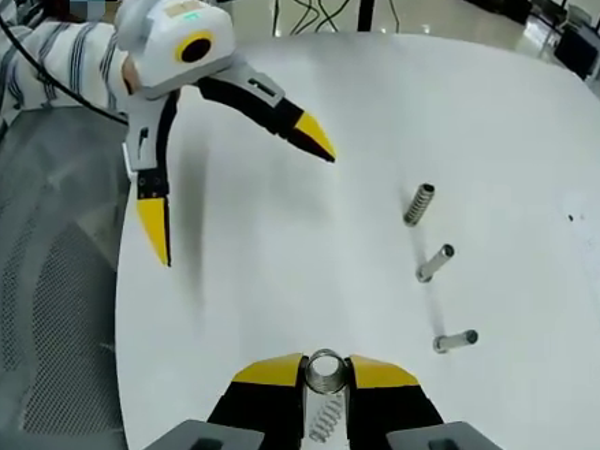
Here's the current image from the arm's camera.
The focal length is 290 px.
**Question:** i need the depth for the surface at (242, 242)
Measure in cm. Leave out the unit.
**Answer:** 27.9

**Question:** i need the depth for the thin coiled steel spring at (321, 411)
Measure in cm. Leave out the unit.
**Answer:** 20.4

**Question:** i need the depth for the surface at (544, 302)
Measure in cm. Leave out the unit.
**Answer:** 22.9

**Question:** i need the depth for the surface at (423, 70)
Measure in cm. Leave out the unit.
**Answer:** 42.8

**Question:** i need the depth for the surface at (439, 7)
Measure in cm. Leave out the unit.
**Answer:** 248.4

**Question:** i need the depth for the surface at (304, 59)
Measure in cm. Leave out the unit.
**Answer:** 44.1

